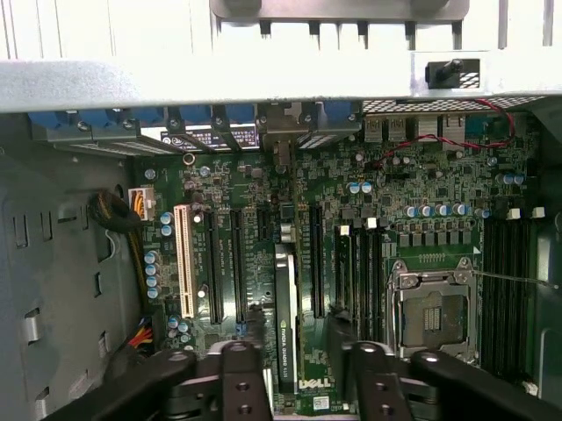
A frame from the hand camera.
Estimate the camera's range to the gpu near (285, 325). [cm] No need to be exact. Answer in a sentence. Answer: In camera coordinates, the gpu near (285, 325) has a depth of 21 centimetres.
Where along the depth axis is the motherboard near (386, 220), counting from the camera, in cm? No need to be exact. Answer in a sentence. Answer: Looking through the camera, the motherboard near (386, 220) is about 26 centimetres away.
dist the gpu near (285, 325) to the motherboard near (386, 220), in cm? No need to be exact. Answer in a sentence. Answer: As the crow flies, the gpu near (285, 325) to the motherboard near (386, 220) is 11 centimetres.
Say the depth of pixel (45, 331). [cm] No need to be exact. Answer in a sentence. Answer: Pixel (45, 331) lies at roughly 16 centimetres from the camera.
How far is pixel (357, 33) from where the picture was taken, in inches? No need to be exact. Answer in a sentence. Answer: In camera coordinates, pixel (357, 33) has a depth of 11 inches.
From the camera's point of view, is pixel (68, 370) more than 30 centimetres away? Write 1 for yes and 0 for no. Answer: 0
